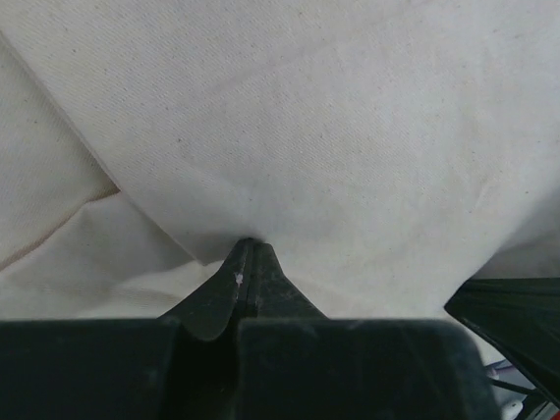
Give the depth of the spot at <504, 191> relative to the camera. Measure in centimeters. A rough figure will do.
17 cm

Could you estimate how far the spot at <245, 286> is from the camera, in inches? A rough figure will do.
4 in

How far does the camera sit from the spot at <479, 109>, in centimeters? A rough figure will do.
15 cm

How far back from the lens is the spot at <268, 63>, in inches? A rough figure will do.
4 in

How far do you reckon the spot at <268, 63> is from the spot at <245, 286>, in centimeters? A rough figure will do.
7 cm

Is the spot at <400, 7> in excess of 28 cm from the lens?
no

